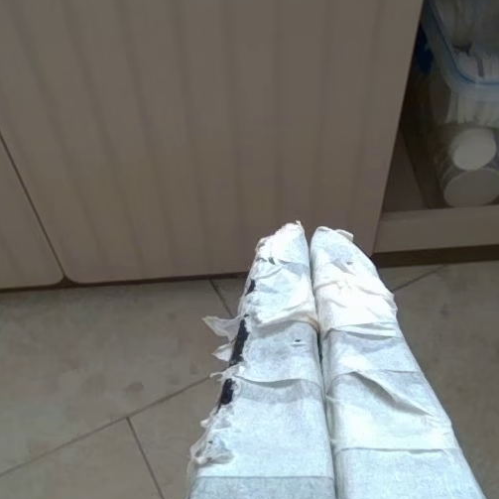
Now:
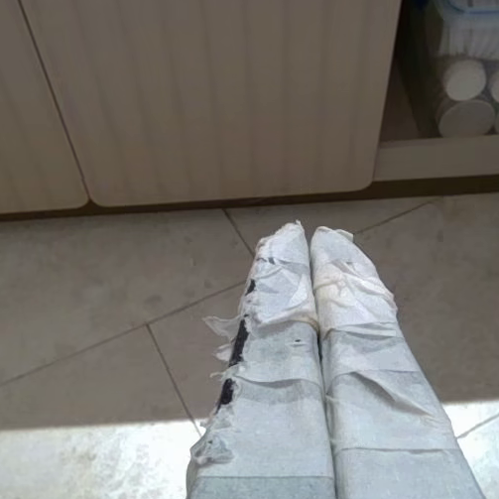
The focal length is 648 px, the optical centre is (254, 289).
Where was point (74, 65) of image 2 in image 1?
[42, 147]
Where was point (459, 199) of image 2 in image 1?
[465, 268]
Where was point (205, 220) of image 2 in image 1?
[191, 294]
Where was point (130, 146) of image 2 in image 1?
[107, 224]
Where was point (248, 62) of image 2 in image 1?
[237, 141]
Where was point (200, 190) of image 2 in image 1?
[186, 266]
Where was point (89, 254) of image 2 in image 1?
[65, 334]
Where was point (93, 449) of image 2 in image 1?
out of view
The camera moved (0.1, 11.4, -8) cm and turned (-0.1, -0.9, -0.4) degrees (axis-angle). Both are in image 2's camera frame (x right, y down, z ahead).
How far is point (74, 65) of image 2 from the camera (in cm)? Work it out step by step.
Same point in image 1: (42, 147)
Lens distortion: small
Without the rotation = (42, 147) rotated by (0.1, 0.9, 0.4) degrees = (54, 145)
Shift in y = 145 - 65 = 80 px
Pixels from centre = 145 - 289 = -144 px
Depth = (focal length * move down - pixels from centre * move ahead) / shift = (648 * 11.4 - (-144) * (-8)) / 80 = (7387.2 - 1152) / 80 = 6235.2 / 80 = 77.9 cm
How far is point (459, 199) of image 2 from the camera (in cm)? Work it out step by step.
Same point in image 1: (465, 268)
Lens distortion: small
Without the rotation = (465, 268) rotated by (0.1, 0.9, 0.4) degrees = (476, 268)
Shift in y = 268 - 199 = 69 px
Pixels from centre = 268 - 289 = -21 px
Depth = (focal length * move down - pixels from centre * move ahead) / shift = (648 * 11.4 - (-21) * (-8)) / 69 = (7387.2 - 168) / 69 = 7219.2 / 69 = 104.6 cm
